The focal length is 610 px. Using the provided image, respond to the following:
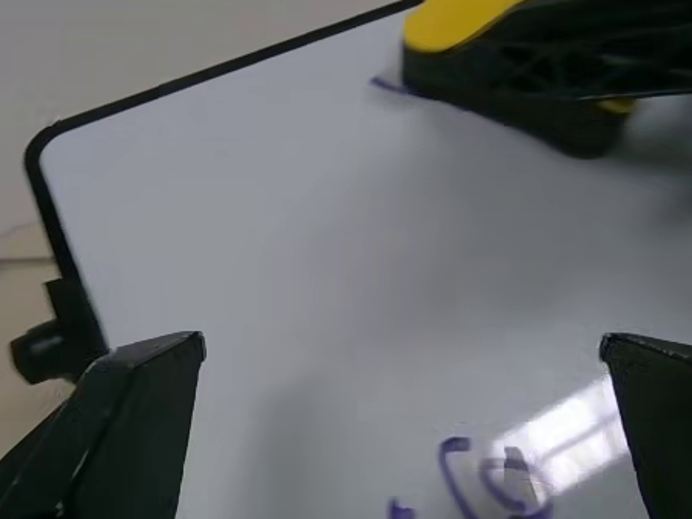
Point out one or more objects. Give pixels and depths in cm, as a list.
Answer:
- eraser [456, 5]: 18.0 cm
- blue looped drawing [501, 496]: 13.7 cm

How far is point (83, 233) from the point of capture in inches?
6.89

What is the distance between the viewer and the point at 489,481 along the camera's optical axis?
139 millimetres

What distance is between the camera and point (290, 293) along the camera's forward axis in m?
0.163

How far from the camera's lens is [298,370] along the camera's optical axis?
0.152 m

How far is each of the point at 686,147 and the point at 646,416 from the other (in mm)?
127

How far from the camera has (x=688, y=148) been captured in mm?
186

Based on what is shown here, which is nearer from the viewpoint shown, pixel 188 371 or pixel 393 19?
pixel 188 371

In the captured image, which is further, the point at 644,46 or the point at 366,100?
the point at 366,100

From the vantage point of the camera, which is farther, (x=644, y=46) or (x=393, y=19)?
(x=393, y=19)

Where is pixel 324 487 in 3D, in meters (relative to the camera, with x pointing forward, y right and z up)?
(0.138, -0.005, -0.053)

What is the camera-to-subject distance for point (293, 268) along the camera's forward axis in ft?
0.550

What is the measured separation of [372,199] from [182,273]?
0.191 feet

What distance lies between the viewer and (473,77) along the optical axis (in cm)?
17.1

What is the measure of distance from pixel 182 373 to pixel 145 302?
7.5 cm

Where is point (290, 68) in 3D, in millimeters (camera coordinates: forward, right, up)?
(207, -19, 64)

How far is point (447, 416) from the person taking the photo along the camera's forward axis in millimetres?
146
